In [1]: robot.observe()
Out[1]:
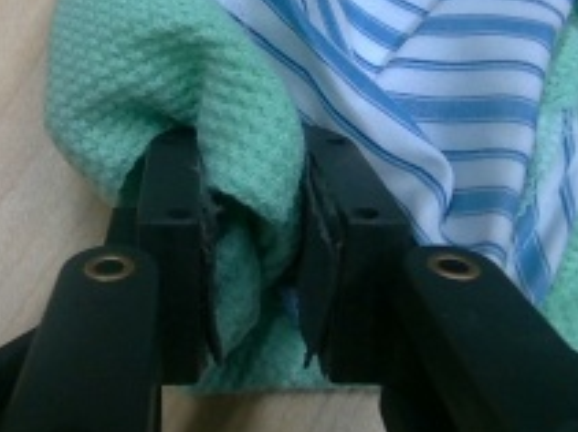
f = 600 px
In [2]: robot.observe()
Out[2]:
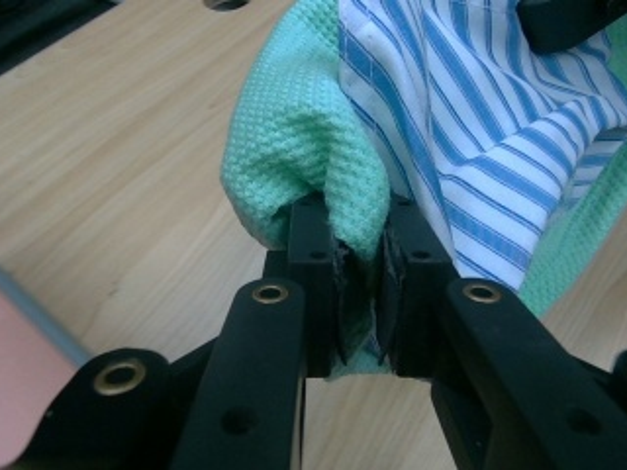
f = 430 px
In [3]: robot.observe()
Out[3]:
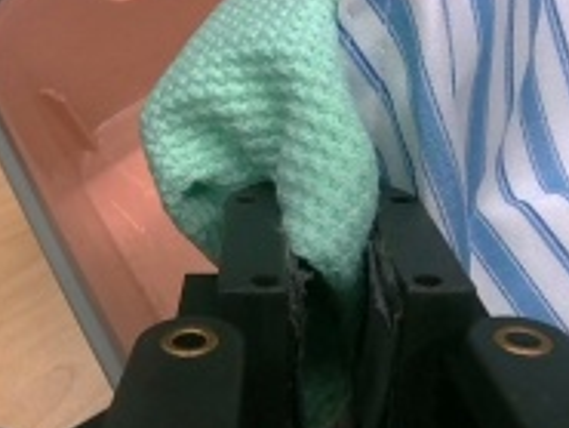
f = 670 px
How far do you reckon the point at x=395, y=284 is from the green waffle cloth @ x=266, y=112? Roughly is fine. 32 mm
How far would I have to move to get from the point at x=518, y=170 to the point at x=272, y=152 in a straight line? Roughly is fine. 40 mm
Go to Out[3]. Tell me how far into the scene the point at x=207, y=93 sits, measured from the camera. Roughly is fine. 98 mm
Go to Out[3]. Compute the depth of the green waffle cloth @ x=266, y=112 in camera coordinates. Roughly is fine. 96 mm
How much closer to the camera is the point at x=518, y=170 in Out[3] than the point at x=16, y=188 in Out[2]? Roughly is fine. 194 mm
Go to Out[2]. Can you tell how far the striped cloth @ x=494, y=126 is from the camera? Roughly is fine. 114 mm
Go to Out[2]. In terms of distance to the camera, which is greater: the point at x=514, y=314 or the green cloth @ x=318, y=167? The green cloth @ x=318, y=167
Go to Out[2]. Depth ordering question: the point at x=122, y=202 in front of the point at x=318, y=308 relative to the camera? No
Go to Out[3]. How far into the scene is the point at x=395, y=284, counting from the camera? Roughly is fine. 81 mm
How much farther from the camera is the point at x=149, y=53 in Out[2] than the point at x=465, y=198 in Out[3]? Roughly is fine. 270 mm
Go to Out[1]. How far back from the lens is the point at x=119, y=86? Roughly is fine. 85 mm
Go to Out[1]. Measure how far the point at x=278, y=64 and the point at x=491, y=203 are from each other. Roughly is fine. 42 mm
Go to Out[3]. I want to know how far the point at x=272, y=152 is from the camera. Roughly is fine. 98 mm
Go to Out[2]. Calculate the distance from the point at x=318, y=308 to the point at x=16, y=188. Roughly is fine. 308 mm
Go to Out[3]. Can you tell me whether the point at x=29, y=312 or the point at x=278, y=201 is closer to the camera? The point at x=278, y=201
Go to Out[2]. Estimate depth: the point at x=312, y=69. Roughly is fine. 93 mm
